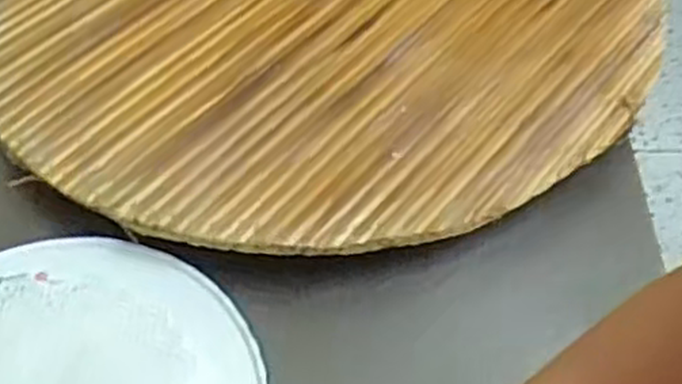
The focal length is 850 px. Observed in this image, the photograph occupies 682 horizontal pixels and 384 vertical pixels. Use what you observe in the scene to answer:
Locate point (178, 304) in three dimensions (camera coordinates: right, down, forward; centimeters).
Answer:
(-11.1, 7.6, 58.1)

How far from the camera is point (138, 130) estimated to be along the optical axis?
2.111 ft

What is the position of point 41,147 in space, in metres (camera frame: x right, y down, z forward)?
(-0.229, -0.034, 0.641)

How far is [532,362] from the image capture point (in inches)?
24.15

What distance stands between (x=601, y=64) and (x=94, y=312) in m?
0.440

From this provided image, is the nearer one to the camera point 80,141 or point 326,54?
point 80,141

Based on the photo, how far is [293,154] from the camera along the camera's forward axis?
24.27 inches

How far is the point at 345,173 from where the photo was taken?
2.000 ft

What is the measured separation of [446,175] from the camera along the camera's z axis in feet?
1.998

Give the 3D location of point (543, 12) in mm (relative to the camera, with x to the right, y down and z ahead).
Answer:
(179, -159, 747)

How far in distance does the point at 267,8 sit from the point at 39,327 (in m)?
0.344

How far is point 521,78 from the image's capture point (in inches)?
26.82

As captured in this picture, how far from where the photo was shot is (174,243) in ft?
1.938

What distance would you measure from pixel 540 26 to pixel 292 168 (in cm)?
27.3

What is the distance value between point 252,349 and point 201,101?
0.209 metres

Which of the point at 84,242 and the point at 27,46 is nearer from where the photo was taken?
the point at 84,242

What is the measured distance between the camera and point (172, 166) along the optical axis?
0.618 metres

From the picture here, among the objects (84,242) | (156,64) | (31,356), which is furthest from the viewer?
(156,64)

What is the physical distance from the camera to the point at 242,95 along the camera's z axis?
66.9cm

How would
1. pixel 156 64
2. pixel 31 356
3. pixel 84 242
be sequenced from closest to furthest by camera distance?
pixel 31 356 < pixel 84 242 < pixel 156 64

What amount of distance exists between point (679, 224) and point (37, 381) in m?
1.544

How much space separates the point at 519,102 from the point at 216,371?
310mm

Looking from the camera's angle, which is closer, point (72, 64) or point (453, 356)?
point (453, 356)
